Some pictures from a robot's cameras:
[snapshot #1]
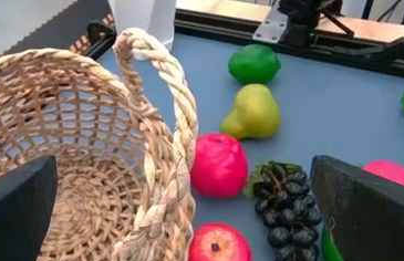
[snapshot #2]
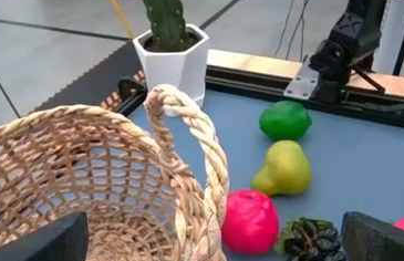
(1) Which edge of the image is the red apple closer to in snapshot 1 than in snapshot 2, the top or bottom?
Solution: Top.
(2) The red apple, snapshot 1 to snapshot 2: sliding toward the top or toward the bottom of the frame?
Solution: Toward the bottom.
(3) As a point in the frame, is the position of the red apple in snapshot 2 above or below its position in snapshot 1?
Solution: Below.
